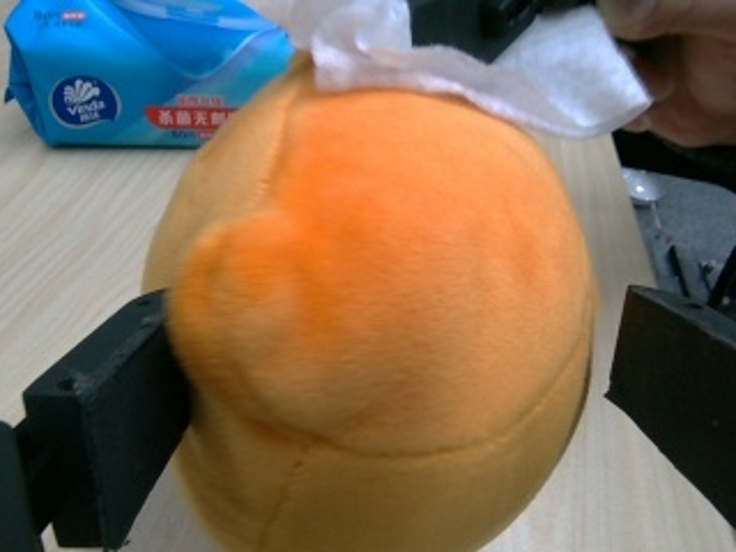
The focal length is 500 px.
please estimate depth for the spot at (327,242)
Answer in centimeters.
6.7

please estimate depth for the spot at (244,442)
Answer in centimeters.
7.2

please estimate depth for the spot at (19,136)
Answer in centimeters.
29.6

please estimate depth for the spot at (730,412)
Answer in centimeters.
7.4

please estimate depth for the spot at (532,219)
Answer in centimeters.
9.0

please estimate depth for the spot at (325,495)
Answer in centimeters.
7.1

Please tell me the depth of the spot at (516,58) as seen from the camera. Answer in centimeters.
11.5

